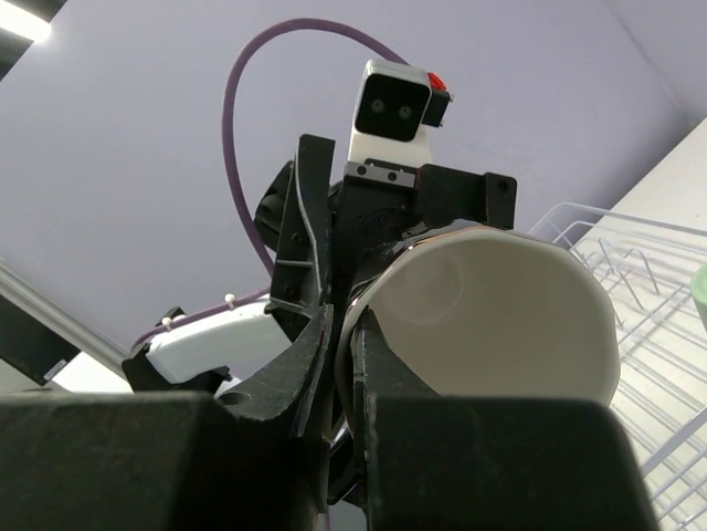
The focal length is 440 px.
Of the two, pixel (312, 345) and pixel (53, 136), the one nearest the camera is pixel (312, 345).
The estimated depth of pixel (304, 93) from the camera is 705 millimetres.
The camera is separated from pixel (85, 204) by 712 millimetres.
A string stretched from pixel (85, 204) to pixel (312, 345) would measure 763 millimetres.
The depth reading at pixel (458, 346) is 180 millimetres.
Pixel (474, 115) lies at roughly 741 millimetres from the camera.
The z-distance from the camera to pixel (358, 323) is 125 millimetres.
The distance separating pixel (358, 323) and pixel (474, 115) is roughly 700 millimetres.
